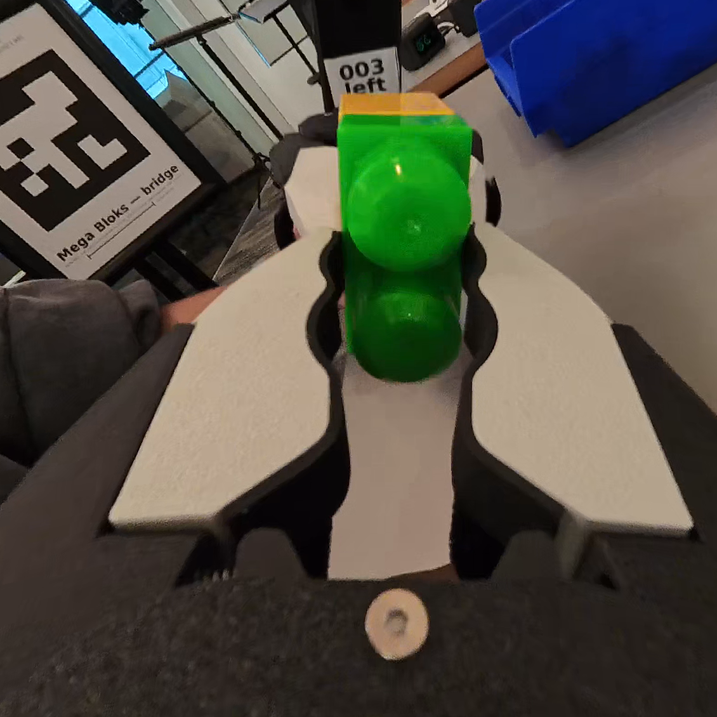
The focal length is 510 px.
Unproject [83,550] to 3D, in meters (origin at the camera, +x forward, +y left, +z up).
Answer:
(0.067, 0.031, -0.020)

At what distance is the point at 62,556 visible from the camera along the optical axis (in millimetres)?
66

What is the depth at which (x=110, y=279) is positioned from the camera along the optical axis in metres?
0.653

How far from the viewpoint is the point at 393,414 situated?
1.035ft

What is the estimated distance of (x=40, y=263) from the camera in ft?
2.014

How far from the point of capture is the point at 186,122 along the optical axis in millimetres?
4238

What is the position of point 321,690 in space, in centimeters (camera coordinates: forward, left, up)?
(5.1, 0.3, -2.8)

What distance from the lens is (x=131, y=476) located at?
73 millimetres

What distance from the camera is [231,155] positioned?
14.312ft

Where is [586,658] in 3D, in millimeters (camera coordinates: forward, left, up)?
(51, -21, -26)

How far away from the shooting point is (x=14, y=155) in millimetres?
576

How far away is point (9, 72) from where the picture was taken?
553 millimetres
